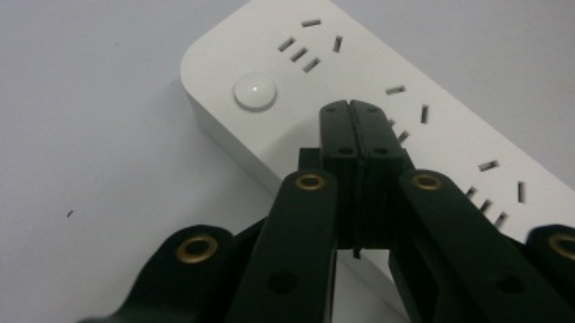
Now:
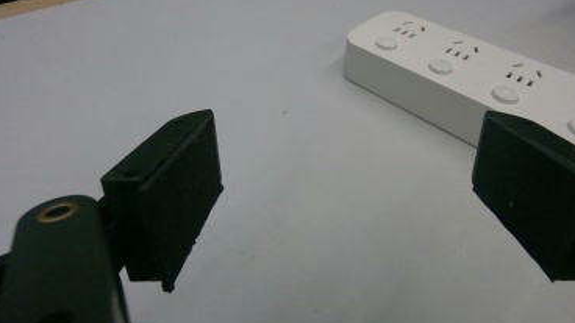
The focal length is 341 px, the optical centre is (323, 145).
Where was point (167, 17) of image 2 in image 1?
out of view
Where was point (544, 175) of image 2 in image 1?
on the gripper
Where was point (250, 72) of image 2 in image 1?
[21, 98]
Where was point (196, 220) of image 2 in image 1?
on the gripper
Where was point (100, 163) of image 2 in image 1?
out of view
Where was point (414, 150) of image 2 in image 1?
hidden
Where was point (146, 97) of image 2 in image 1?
out of view
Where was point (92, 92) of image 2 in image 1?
out of view
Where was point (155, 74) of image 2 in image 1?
out of view
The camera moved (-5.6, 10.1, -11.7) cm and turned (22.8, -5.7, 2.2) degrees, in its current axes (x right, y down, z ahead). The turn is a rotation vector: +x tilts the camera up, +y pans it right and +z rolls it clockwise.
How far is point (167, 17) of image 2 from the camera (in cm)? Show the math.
Same point in image 1: out of view, so can't triangulate
Depth ~ 33.6 cm
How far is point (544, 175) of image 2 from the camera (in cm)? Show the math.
Same point in image 1: it moves with the camera, so can't triangulate
Depth ~ 7.9 cm
